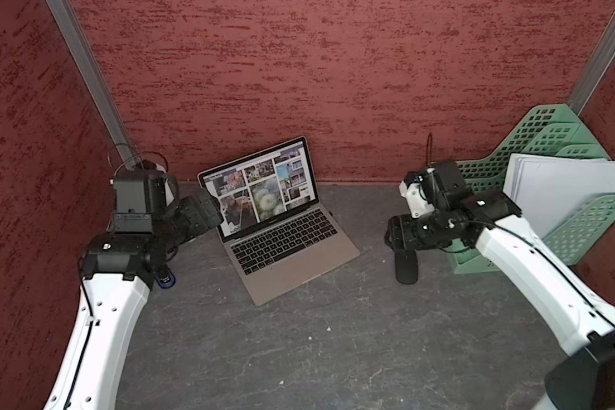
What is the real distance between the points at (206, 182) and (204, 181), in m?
0.005
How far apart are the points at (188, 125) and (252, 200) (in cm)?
28.4
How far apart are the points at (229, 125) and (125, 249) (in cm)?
68.4
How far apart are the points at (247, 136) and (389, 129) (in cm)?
39.6
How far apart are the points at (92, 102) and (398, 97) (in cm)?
76.8
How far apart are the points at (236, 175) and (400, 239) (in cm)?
48.2
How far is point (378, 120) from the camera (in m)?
1.082
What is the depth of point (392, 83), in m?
1.006
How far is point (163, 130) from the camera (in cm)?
112.6
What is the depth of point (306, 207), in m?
1.160
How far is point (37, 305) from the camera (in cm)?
80.6
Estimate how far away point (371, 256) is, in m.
1.072
